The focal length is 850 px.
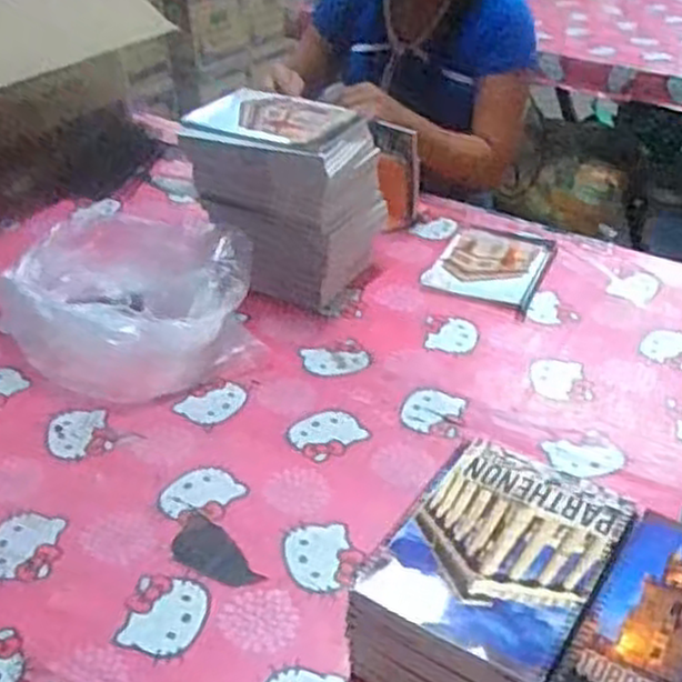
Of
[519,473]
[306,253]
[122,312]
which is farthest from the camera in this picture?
[306,253]

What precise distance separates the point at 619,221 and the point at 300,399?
5.642ft

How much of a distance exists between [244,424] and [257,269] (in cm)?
26.6

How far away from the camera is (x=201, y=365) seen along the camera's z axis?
103.2 cm

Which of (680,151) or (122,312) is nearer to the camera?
(122,312)

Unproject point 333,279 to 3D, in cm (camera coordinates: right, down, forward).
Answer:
(-0.9, -8.3, 116.2)

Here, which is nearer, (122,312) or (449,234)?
(122,312)

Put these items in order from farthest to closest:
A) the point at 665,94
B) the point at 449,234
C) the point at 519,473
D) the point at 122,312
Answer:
the point at 665,94
the point at 449,234
the point at 122,312
the point at 519,473

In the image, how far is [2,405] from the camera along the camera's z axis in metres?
1.020

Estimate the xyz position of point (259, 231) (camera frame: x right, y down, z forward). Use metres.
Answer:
(-0.107, -0.145, 1.142)

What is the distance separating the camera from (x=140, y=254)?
3.896 feet

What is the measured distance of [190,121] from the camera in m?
1.118

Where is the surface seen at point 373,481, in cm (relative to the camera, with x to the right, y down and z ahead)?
(3.4, 14.7, 88.7)

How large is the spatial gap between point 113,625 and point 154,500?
0.504 ft

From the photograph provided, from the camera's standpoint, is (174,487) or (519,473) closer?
(519,473)

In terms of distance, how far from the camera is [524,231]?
4.462ft

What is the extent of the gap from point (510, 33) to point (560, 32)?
0.968 m

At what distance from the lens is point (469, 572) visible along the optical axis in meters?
0.629

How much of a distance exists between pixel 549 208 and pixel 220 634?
196.8 centimetres

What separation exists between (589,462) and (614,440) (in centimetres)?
5.3

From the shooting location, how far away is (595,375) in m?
1.031

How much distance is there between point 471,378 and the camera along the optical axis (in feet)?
3.374

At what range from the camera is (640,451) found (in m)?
0.912
